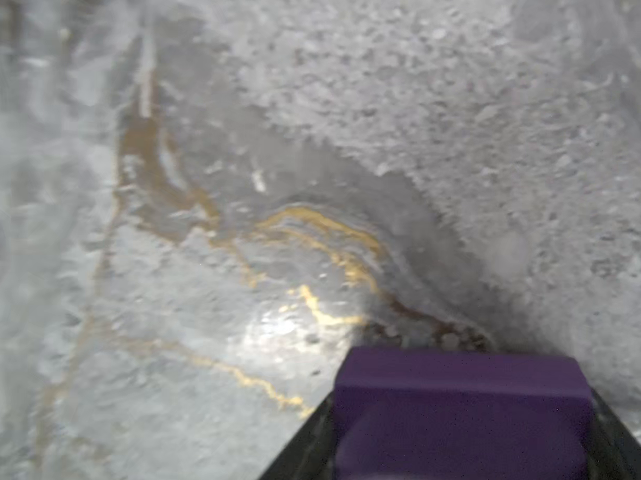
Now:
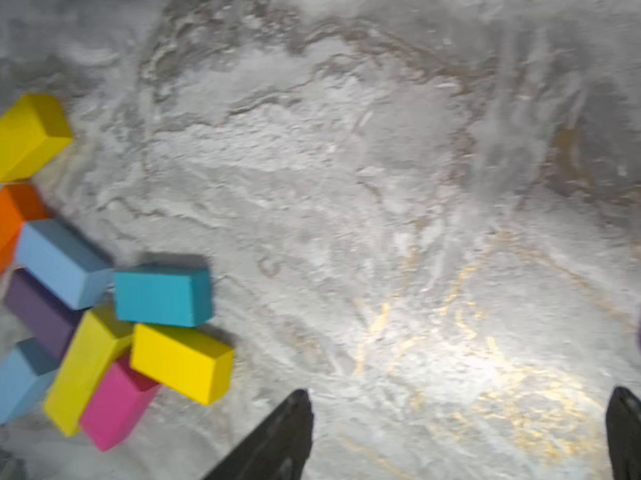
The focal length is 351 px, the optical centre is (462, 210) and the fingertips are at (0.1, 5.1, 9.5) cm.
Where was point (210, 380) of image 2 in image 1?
out of view
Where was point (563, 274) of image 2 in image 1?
[213, 369]
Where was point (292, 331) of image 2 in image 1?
out of view
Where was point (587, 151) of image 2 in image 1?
[189, 155]
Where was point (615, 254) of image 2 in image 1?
[286, 323]
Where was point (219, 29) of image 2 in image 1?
out of view
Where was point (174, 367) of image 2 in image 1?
out of view
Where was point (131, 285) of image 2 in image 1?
out of view
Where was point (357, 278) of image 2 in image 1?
out of view
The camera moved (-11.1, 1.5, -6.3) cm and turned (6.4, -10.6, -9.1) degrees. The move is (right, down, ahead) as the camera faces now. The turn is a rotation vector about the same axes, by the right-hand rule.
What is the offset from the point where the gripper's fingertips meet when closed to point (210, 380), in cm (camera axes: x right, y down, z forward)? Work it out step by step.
In image 1: out of view, so can't triangulate
Estimated depth ≈ 20.7 cm
Right of the camera ≈ -14.9 cm
Down from the camera ≈ 9.4 cm
Offset = (right, down, depth) - fingertips = (-14.9, 9.4, 20.7) - (0.1, 5.1, 9.5) = (-15.0, 4.3, 11.2) cm
Would the fingertips close on that exact spot? no
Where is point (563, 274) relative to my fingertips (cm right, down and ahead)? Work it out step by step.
In image 1: (213, 369)
Lens distortion: small
Corrected for the turn = (213, 369) rotated by (-6.4, 10.6, 9.1) degrees = (268, 363)
Parallax in x = 268 - 563 = -295 px
Pixels from centre = 268 - 462 = -194 px
Depth = (focal length · move right - pixels from centre · move ahead) / parallax = (351 · (-11.1) - (-194) · (-6.3)) / (-295) = (-3896.1 - 1222.2) / (-295) = -5118.3 / (-295) = 17.4 cm
Right of the camera ≈ 5.0 cm
Down from the camera ≈ 3.0 cm
Offset = (right, down, depth) - fingertips = (5.0, 3.0, 17.4) - (0.1, 5.1, 9.5) = (4.9, -2.1, 7.9) cm
Would the fingertips close on that exact spot? no
